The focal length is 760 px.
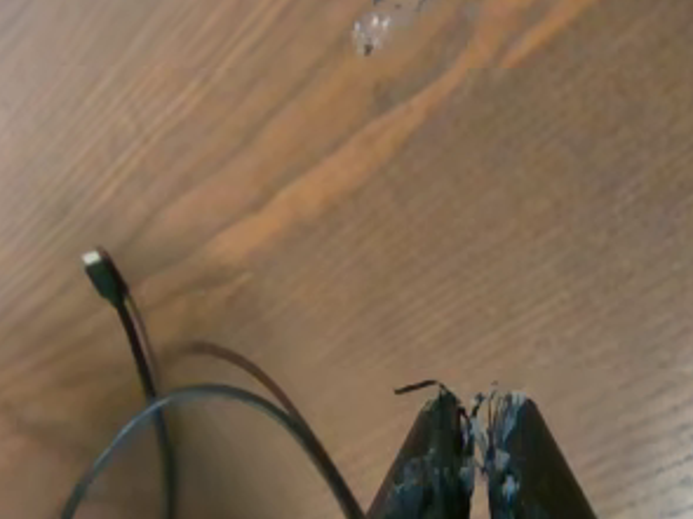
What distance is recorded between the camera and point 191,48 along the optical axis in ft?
1.08

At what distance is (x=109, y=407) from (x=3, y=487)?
0.13 metres

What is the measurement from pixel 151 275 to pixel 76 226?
0.06 m

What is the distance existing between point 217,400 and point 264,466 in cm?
3.6

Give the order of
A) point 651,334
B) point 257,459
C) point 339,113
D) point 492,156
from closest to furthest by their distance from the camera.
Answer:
1. point 651,334
2. point 492,156
3. point 339,113
4. point 257,459

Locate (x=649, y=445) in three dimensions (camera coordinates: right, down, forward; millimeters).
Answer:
(88, 54, 216)

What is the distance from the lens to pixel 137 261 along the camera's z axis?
37.3cm

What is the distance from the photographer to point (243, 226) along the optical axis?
32.1 cm

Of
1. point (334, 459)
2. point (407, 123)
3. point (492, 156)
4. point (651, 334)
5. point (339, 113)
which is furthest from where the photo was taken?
point (334, 459)

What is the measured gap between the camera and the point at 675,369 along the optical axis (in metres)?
0.21

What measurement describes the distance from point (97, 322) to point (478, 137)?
23.8 cm

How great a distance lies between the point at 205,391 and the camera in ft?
1.15

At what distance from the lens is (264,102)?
0.30 meters

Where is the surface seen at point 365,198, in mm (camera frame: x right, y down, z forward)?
(8, -22, 276)

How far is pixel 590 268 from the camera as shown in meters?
0.22

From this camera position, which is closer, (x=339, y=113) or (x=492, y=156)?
(x=492, y=156)

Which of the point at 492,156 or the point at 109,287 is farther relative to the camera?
the point at 109,287

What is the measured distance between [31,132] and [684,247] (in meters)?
0.35

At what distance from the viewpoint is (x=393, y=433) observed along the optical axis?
281 mm

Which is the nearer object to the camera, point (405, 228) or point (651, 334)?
point (651, 334)

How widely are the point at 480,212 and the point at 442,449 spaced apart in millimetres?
169

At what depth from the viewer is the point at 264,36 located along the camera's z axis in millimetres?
300

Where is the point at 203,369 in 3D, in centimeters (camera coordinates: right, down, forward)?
(-6.0, 4.7, 35.0)
